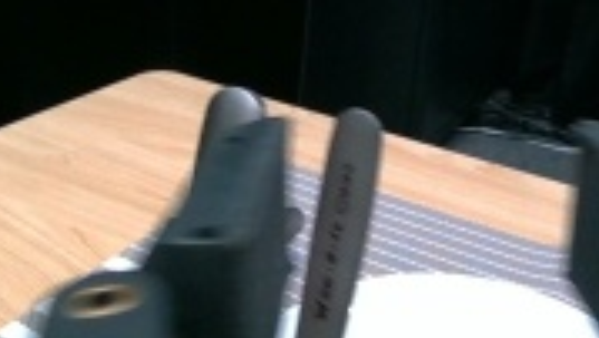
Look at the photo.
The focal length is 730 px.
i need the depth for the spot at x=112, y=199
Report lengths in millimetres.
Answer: 489 millimeters
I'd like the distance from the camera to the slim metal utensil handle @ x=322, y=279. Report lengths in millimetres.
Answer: 115 millimeters
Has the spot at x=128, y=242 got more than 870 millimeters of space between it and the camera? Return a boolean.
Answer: False
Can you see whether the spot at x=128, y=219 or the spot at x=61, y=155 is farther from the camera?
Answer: The spot at x=61, y=155
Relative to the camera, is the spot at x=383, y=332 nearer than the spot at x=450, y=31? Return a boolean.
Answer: True
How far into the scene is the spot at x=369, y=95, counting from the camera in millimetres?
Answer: 1660 millimeters
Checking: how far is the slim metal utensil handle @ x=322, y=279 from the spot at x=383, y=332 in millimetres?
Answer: 259 millimeters
